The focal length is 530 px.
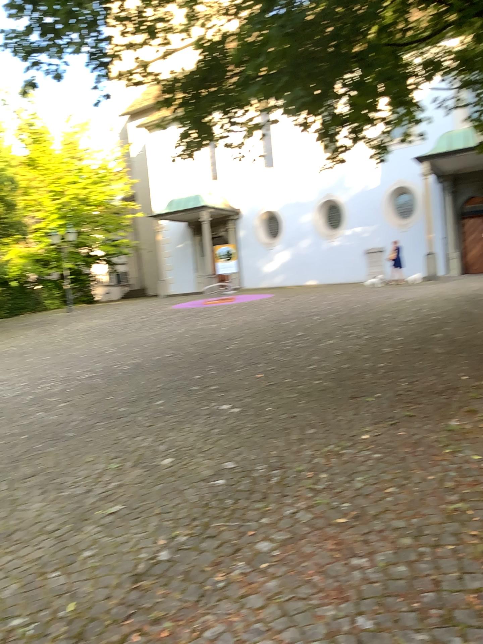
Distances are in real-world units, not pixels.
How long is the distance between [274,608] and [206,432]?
245 cm

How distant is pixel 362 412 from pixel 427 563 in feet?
7.67

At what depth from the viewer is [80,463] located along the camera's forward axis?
4.12 meters

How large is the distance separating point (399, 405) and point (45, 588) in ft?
10.4

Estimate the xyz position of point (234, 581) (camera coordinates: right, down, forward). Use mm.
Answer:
(-28, 1140, 2289)

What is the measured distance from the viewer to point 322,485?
3121 mm

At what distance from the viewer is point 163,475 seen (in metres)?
3.62

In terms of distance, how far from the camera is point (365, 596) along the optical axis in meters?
2.07

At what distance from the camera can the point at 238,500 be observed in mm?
3070

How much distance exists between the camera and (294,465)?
138 inches

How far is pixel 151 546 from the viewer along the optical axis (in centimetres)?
268

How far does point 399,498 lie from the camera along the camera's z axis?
2.82 m

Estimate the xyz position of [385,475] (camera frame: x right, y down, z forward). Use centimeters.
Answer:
(85, 94, 314)

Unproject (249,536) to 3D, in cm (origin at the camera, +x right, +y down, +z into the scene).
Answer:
(4, 110, 265)

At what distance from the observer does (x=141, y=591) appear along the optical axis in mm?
2303

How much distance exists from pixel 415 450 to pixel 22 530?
2.45m
